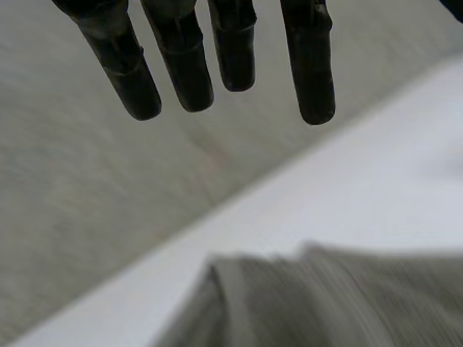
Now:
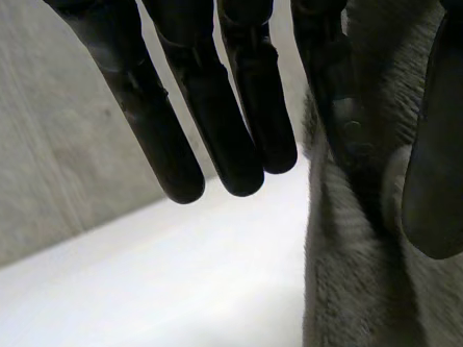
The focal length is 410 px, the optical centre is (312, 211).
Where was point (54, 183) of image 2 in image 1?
[193, 165]
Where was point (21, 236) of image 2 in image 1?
[175, 213]
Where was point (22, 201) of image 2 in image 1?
[172, 183]
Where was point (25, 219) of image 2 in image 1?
[176, 198]
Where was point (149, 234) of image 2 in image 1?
[286, 203]
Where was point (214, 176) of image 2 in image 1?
[321, 139]
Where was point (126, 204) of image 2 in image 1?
[251, 175]
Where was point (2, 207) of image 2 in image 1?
[159, 191]
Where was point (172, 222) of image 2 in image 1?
[302, 189]
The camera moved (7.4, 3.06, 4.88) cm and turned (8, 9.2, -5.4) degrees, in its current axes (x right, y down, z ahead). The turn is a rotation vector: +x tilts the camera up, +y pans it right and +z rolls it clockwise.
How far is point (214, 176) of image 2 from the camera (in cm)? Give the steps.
Match in image 1: (321, 139)
Lens distortion: small
Without the rotation = (321, 139) rotated by (-8, -9.2, 5.4) degrees = (259, 195)
Parallax in x = 259 - 214 = 45 px
Pixels from centre = 259 - 312 = -53 px
Depth = (focal length × move right - pixels from centre × move ahead) / parallax = (410 × 7.4 - (-53) × 4.88) / 45 = (3034 - (-258.64)) / 45 = 3292.64 / 45 = 73.2 cm
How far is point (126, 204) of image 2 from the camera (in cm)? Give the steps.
Match in image 1: (251, 175)
Lens distortion: small
Without the rotation = (251, 175) rotated by (-8, -9.2, 5.4) degrees = (183, 223)
Parallax in x = 183 - 126 = 57 px
Pixels from centre = 183 - 312 = -129 px
Depth = (focal length × move right - pixels from centre × move ahead) / parallax = (410 × 7.4 - (-129) × 4.88) / 57 = (3034 - (-629.52)) / 57 = 3663.52 / 57 = 64.3 cm
